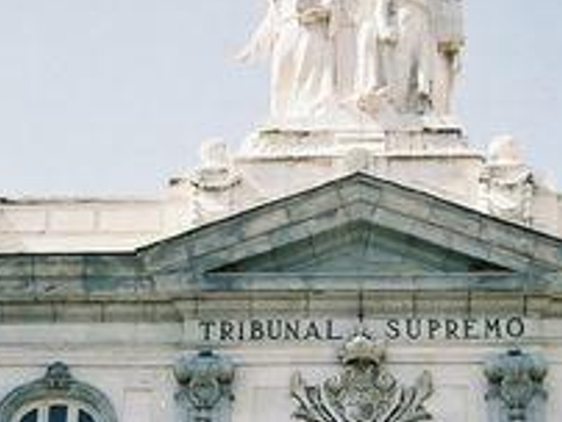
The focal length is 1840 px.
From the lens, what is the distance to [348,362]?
953 inches

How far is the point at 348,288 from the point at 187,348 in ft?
7.57

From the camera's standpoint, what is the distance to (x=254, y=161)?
25836mm

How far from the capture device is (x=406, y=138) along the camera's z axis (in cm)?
2609

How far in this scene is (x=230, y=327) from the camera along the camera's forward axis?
24764 mm

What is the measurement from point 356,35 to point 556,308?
534cm

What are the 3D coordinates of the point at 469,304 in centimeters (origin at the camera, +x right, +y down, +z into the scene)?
(253, 125, 2457)

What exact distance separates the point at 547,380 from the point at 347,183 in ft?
12.4

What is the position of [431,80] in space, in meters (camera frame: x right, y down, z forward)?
(2.20, -1.90, 26.90)

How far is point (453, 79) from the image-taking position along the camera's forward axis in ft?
89.6

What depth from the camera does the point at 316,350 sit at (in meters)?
24.5

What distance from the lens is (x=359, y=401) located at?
2399cm

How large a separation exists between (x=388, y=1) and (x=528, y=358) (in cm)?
599

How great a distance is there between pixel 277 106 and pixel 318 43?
1.10 metres

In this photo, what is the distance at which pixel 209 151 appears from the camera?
85.4ft

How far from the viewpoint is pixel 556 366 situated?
24315 millimetres

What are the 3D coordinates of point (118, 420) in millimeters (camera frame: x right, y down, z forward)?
(-2144, 2766, 24298)

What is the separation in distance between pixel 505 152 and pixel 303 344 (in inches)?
160
